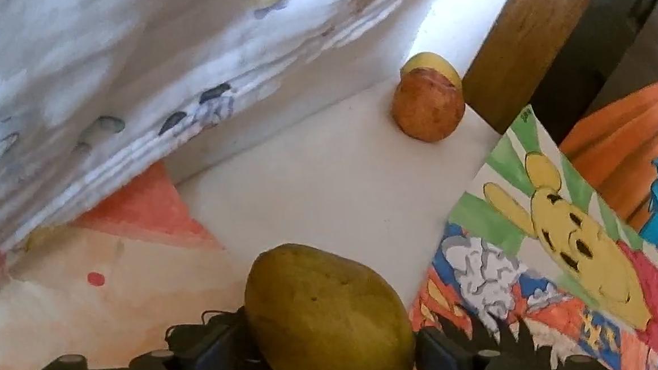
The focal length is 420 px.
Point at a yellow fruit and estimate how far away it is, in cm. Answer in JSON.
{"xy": [326, 320], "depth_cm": 12.3}
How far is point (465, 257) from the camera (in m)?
0.263
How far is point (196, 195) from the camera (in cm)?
21.2
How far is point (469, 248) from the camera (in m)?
0.269
